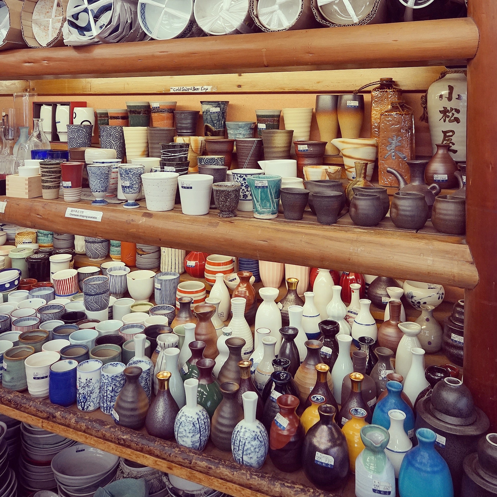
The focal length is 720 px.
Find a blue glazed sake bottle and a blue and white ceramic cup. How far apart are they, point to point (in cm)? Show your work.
Blue glazed sake bottle: at (393, 404), depth ≈ 132.8 cm
Blue and white ceramic cup: at (110, 385), depth ≈ 149.2 cm
Offset across the image ≈ 55.5 cm
Depth offset = 149.2 - 132.8 = 16.4 cm
Total distance = √(offset across the image² + depth offset²) = √(55.5² + 16.4²) = 57.9 cm
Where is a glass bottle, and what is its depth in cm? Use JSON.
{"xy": [395, 142], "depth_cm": 165.9}
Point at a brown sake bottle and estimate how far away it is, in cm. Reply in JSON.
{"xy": [353, 401], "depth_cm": 134.5}
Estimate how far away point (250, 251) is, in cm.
137.1
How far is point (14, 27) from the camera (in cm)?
163.3
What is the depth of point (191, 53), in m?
1.41
